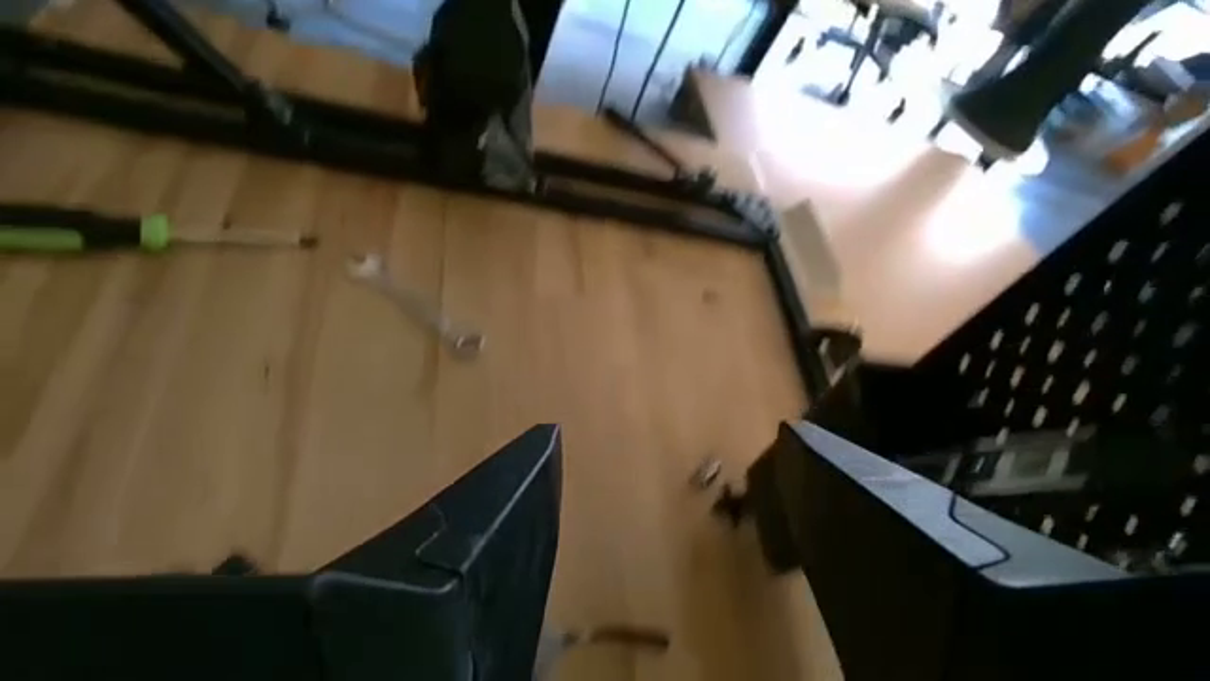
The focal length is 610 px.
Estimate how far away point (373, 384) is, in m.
0.46
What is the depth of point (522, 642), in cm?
8.1
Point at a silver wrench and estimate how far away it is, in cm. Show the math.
Position in the image: (367, 267)
Edges: (353, 257), (480, 353)
Size in pixels = sqrt((480 - 353)^2 + (353 - 257)^2) = 159 px
Physical size ≈ 13.5 cm
Distance from the camera = focal length * physical size / size in pixels = 610 * 13.5 / 159 = 51.8 cm
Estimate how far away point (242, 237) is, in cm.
48.3
